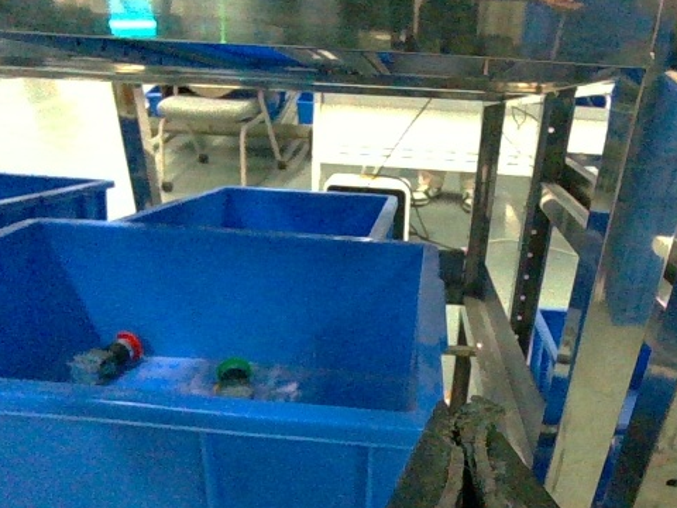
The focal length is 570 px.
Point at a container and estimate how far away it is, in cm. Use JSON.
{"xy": [239, 213], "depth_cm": 108.9}
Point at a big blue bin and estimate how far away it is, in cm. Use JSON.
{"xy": [144, 483], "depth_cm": 35.2}
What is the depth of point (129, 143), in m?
1.01
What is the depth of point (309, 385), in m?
0.66
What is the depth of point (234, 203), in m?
1.09
